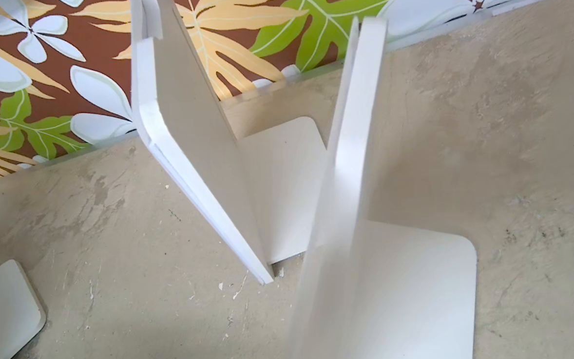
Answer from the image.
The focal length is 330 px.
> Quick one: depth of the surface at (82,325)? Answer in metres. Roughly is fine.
The depth is 0.41 m.
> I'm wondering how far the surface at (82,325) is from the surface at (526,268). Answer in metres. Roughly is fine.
I get 0.48 m.
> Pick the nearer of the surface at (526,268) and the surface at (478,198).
The surface at (526,268), it seems.
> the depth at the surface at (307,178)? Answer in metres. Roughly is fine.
Its depth is about 0.36 m.
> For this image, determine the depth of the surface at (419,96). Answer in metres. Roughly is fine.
About 0.34 m from the camera.
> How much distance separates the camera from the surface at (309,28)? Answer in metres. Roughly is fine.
0.41 m.
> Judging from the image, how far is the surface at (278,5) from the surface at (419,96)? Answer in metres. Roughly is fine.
Just about 0.18 m.
